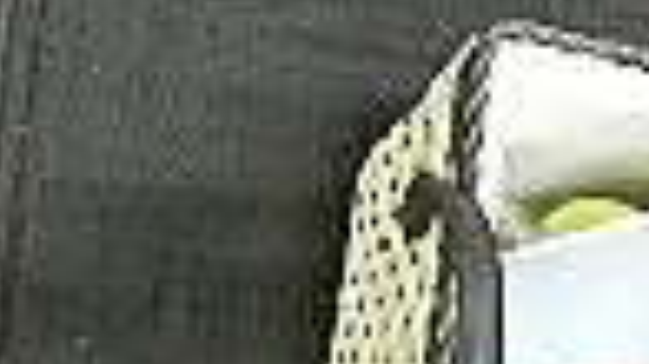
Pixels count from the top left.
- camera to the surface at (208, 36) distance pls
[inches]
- 15.9 inches.
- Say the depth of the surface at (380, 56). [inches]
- 16.8 inches.
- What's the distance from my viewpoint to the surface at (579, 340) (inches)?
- 9.7 inches.
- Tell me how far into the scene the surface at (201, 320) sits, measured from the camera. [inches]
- 13.7 inches.
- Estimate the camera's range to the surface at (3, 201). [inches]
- 13.6 inches.
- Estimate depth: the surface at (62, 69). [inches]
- 14.8 inches.
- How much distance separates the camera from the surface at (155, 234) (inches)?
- 14.1 inches.
